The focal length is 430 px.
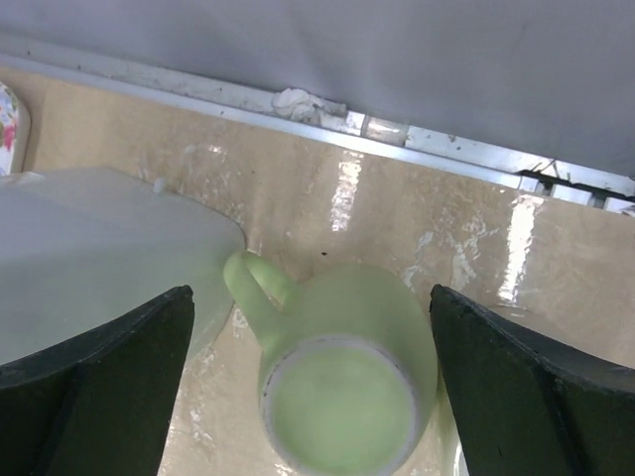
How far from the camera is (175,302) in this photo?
0.420ft

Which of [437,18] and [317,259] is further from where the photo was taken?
[317,259]

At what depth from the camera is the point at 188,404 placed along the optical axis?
26.6 cm

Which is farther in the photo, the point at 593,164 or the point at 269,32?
the point at 593,164

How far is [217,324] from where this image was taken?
252 mm

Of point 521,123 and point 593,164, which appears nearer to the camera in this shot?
point 521,123

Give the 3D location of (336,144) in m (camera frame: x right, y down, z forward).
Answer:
(0.011, -0.054, 0.251)

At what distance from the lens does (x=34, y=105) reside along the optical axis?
0.888 ft

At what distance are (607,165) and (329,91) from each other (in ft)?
0.543

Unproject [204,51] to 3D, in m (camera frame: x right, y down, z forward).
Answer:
(-0.066, -0.109, 0.252)

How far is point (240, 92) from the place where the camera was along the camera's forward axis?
0.968 feet

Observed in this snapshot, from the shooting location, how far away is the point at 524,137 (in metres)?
0.240

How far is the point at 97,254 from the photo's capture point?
0.155 meters

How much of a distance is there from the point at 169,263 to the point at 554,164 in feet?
0.729

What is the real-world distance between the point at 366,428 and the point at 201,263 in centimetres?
11.0

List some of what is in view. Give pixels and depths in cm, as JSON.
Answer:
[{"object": "pale green mug", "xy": [346, 387], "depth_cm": 14.7}]

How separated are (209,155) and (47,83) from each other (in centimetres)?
11.8

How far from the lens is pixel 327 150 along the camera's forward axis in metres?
0.245
